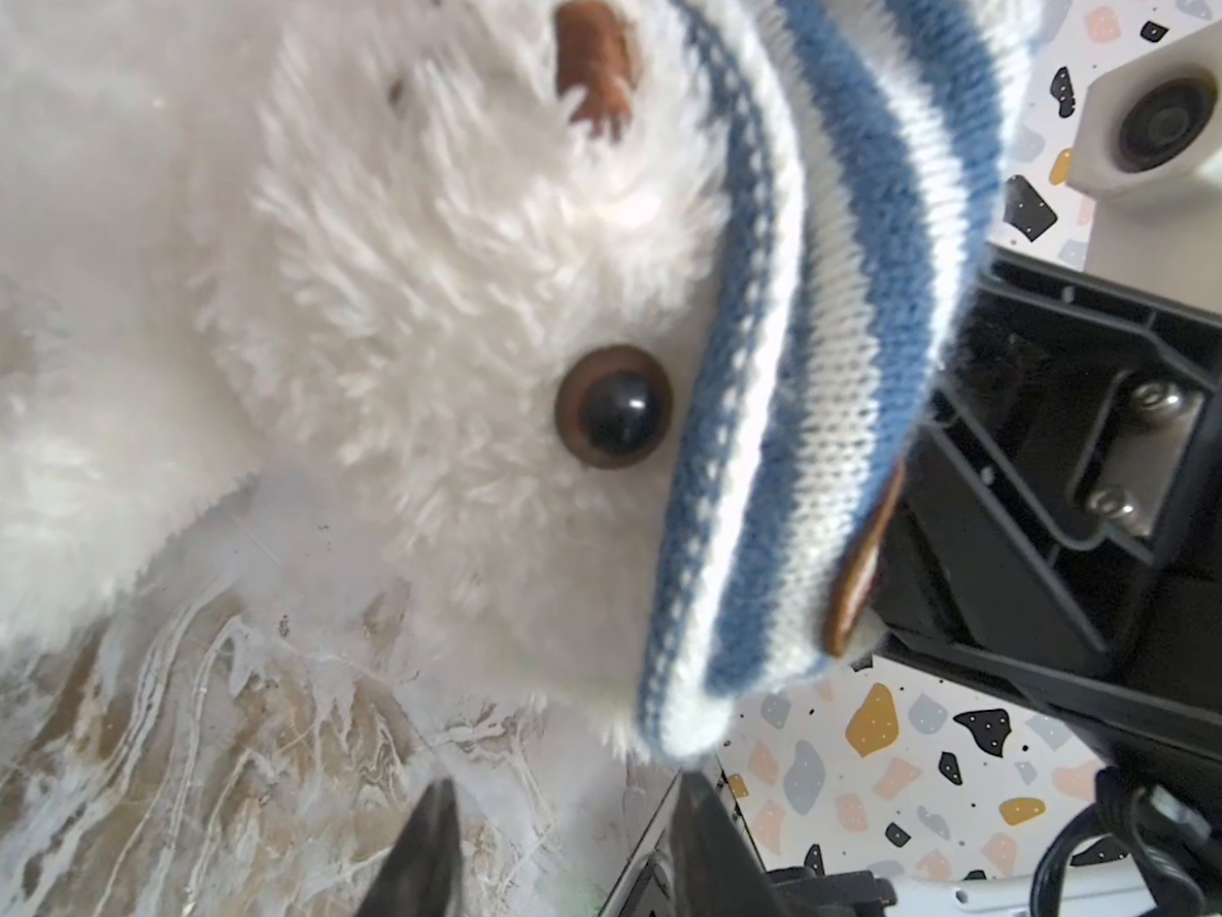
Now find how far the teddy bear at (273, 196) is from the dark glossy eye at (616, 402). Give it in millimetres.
43 mm or so.

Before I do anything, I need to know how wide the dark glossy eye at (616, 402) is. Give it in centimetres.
Around 1.3 cm, I'd say.

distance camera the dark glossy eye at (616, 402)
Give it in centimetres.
About 7.8 cm from the camera.

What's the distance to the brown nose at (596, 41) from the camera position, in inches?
The depth is 2.7 in.

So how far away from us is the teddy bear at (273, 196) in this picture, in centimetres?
About 7.6 cm.

